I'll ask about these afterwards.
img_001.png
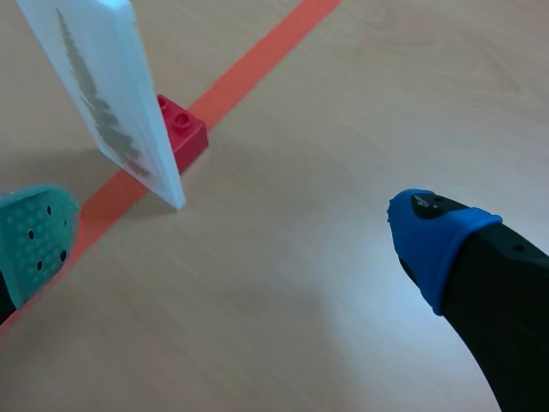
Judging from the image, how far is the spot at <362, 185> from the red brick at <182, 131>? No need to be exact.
4 in.
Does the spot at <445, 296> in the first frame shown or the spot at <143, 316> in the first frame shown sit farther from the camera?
The spot at <143, 316> in the first frame shown.
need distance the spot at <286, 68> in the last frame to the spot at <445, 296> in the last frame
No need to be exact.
7 in.
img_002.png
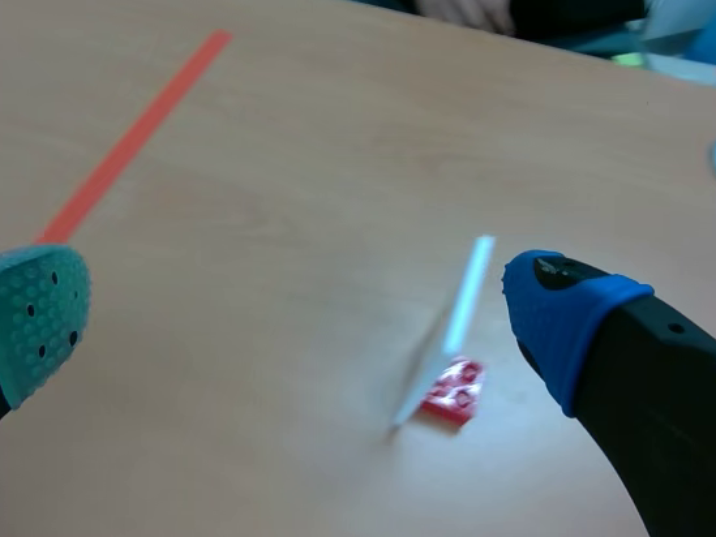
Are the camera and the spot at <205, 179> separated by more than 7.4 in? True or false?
True.
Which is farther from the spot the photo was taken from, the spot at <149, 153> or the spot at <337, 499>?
The spot at <149, 153>.
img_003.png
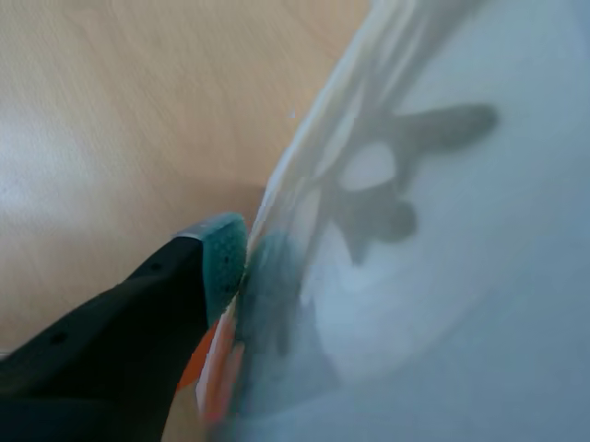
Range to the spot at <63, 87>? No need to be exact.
7 in.
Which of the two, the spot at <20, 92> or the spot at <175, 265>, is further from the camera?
The spot at <20, 92>.
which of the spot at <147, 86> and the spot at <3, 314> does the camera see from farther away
The spot at <147, 86>.
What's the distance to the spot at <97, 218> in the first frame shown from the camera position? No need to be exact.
7 in.
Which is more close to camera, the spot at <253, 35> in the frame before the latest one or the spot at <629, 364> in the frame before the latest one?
The spot at <629, 364> in the frame before the latest one.
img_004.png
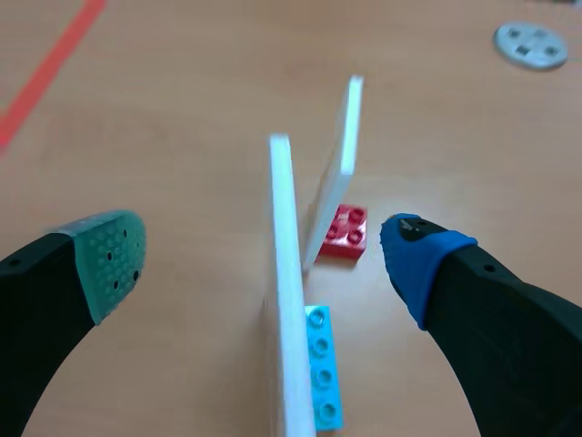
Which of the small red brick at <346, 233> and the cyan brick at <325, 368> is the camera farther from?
The small red brick.
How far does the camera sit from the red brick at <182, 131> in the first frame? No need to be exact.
7 in.
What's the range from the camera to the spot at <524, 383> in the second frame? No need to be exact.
12 in.
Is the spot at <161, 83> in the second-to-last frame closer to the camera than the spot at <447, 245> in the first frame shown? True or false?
False.
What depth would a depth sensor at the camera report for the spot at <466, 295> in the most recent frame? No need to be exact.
3 in.
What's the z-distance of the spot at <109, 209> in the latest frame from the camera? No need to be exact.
10 in.
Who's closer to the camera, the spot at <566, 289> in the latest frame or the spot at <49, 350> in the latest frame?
The spot at <49, 350> in the latest frame.
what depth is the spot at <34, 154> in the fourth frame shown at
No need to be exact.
11 in.
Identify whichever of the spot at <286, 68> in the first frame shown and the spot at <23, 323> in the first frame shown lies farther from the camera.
The spot at <286, 68> in the first frame shown.
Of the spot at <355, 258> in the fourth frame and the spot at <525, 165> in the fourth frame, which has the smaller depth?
The spot at <355, 258> in the fourth frame.
